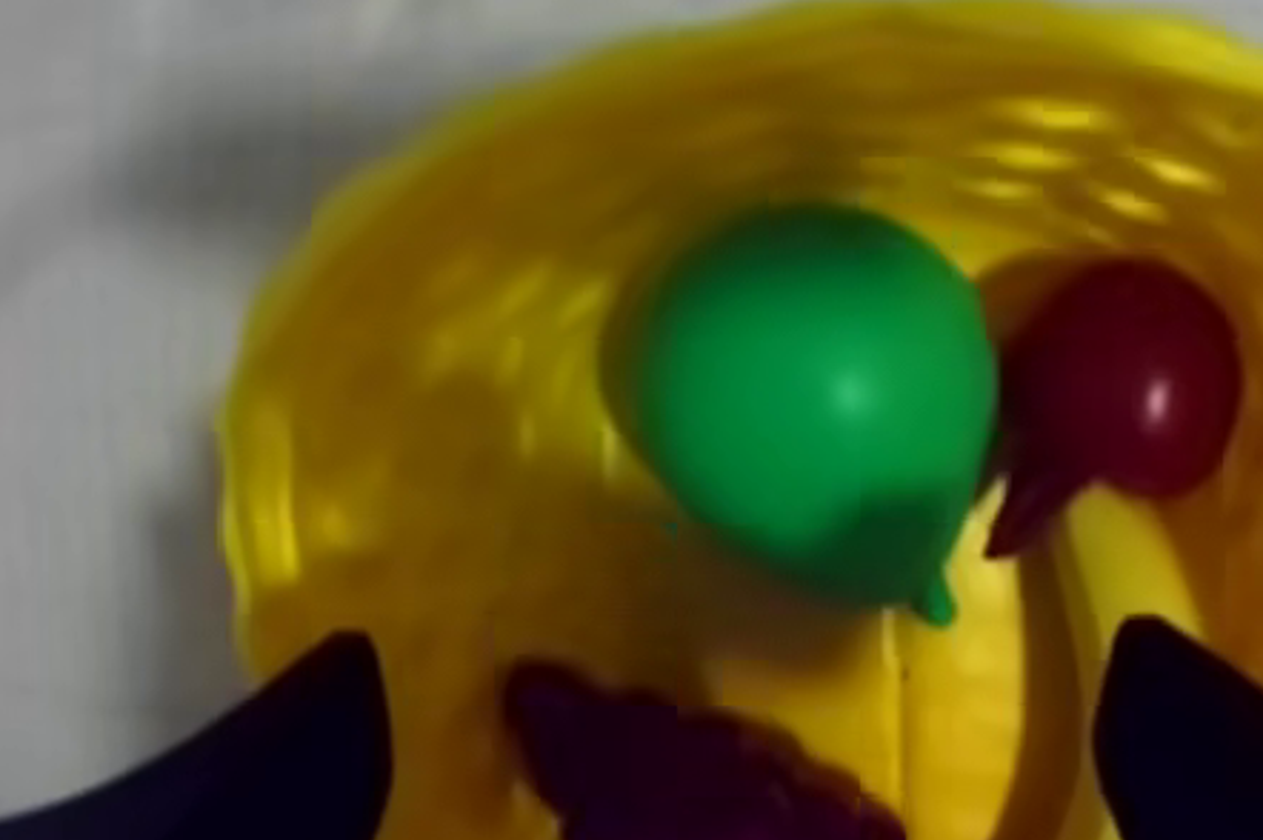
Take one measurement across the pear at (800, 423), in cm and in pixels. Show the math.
Real size ≈ 6.7 cm
Edge pixels: (766, 565), (852, 210)
Size in pixels = sqrt((852 - 766)^2 + (565 - 210)^2) = 365 px
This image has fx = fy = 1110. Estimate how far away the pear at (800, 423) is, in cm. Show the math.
Depth = focal length * real size / size in pixels = 1110 * 6.7 / 365 = 20.4 cm
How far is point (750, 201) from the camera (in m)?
0.202
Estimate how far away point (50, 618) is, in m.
0.288
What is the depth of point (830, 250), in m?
0.197
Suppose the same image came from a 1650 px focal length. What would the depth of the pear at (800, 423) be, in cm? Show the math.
Depth = focal length * real size / size in pixels = 1650 * 6.7 / 365 = 30.3 cm
